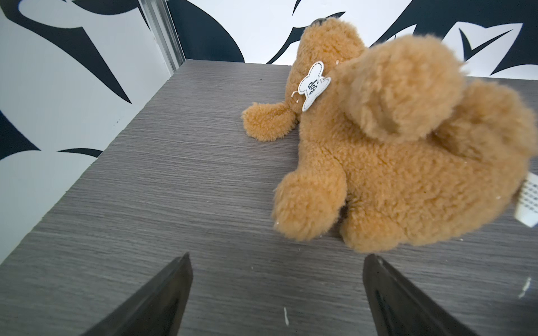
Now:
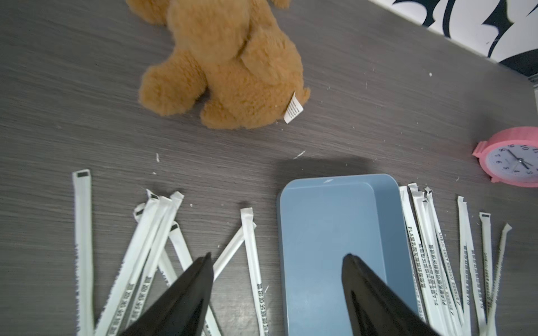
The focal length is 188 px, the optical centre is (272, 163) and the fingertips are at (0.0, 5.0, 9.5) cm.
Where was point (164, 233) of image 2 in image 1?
out of view
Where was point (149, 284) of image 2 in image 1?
out of view
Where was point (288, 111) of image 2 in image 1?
[526, 203]
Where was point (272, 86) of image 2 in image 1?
[495, 163]
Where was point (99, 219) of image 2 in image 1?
out of view
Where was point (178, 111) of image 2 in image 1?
[322, 231]
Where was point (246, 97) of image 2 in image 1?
[440, 191]
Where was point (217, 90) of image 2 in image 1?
[374, 190]
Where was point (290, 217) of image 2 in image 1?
out of view
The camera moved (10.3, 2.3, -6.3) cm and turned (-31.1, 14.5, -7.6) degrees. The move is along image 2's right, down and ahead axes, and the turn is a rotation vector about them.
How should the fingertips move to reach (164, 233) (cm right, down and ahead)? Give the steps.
In image 1: out of view, so can't triangulate
Depth by eye ≈ 21.1 cm
Right of the camera ≈ -12.1 cm
Down from the camera ≈ 7.4 cm
Offset = (right, down, depth) - fingertips = (-12.1, 7.4, 21.1) - (0.0, 5.0, 9.5) = (-12.1, 2.4, 11.6) cm
If I closed now, would that point be between the fingertips? no
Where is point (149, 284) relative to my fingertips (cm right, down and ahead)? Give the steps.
In image 1: out of view, so can't triangulate
Depth by eye ≈ 20.0 cm
Right of the camera ≈ -13.1 cm
Down from the camera ≈ 12.1 cm
Offset = (right, down, depth) - fingertips = (-13.1, 12.1, 20.0) - (0.0, 5.0, 9.5) = (-13.1, 7.1, 10.5) cm
If I closed now, would that point be between the fingertips? no
